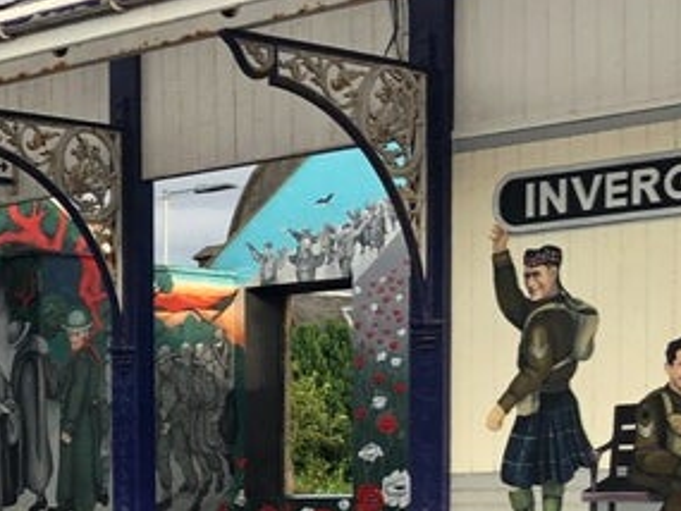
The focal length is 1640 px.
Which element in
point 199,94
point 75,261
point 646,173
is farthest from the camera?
point 75,261

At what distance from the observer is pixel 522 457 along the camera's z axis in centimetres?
1080

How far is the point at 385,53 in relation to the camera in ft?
37.3

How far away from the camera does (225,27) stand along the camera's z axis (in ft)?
32.1

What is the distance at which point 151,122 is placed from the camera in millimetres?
13198

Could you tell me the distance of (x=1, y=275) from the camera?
726 inches

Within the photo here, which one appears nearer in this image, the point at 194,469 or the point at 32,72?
the point at 32,72

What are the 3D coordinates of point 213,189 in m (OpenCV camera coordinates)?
(-1.70, -0.88, 21.99)

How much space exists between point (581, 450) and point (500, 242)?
1.48 metres

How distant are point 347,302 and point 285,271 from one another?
172 cm

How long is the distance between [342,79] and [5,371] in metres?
8.69

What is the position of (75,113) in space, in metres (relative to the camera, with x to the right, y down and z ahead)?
(-2.22, -1.19, 13.64)

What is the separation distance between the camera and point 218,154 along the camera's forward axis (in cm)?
1275

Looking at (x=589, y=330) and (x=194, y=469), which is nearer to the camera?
(x=589, y=330)

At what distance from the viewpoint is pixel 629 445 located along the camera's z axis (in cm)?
1030

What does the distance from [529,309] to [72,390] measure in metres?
9.17

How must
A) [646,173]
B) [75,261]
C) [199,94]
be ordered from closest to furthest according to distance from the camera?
[646,173] < [199,94] < [75,261]

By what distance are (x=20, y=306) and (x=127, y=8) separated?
931 cm

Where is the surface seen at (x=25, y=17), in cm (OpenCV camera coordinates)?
(-200, -151, 1037)

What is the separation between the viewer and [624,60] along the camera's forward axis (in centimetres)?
1037

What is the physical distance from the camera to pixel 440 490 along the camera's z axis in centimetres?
1108

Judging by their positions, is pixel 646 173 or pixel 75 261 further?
pixel 75 261

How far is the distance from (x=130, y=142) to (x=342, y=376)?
9.38 meters
